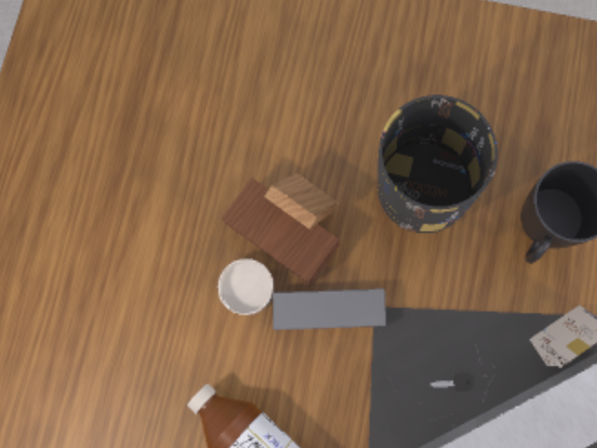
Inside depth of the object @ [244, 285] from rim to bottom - 0.019 meters
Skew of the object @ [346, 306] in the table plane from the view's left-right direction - 1 degree
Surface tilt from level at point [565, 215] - 0 degrees
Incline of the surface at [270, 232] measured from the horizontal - 0 degrees
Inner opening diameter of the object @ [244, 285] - 0.059 meters
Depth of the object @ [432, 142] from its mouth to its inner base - 0.164 meters
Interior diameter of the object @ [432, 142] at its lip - 0.108 meters
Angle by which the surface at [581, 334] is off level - 62 degrees
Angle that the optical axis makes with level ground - 80 degrees
